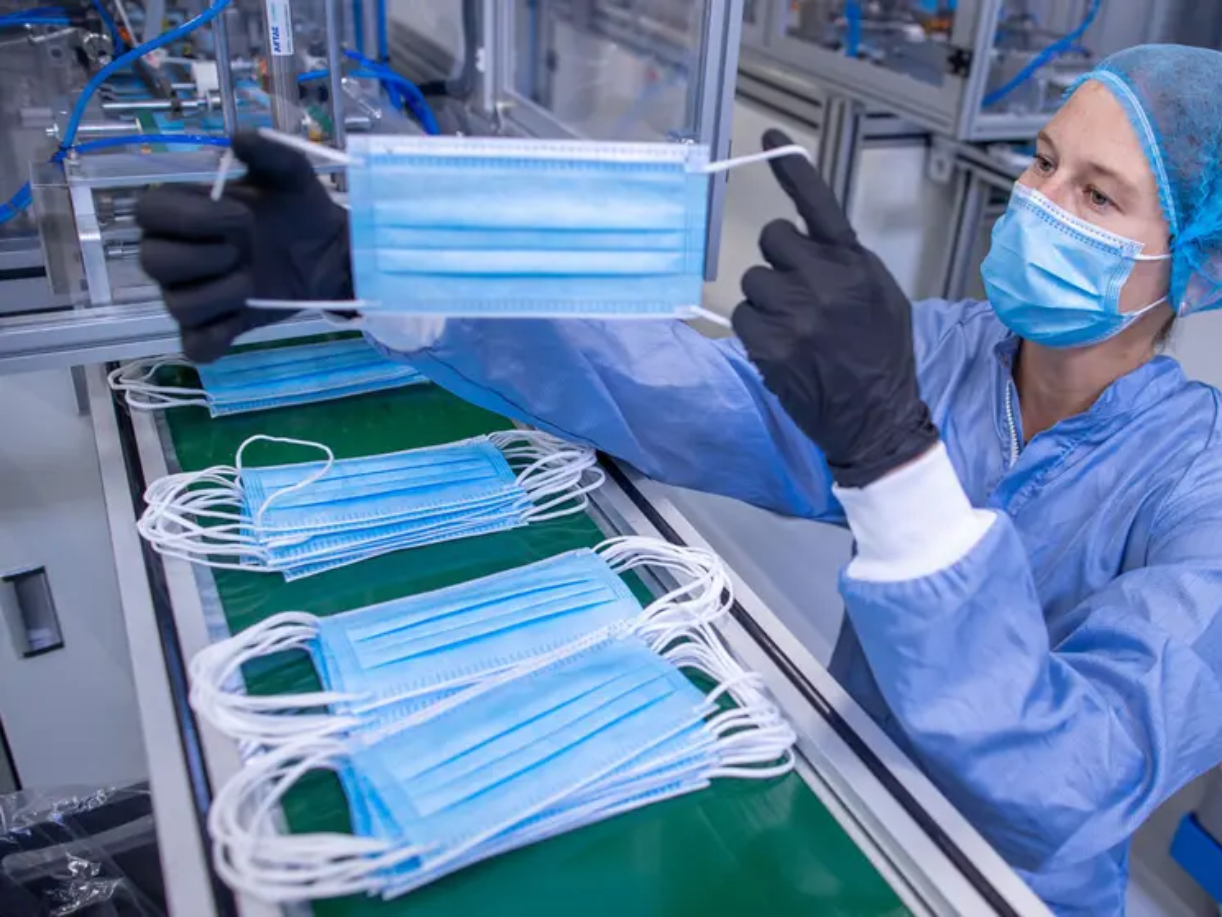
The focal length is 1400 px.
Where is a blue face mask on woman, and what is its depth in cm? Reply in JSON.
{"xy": [1058, 273], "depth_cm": 99.7}
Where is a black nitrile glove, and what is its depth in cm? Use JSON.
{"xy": [835, 334], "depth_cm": 76.6}
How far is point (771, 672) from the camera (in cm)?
86.0
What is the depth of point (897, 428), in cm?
78.4
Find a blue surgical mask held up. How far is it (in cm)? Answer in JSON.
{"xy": [524, 224], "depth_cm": 78.5}
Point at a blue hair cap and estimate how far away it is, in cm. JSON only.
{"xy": [1212, 163], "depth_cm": 95.4}
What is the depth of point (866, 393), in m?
0.771
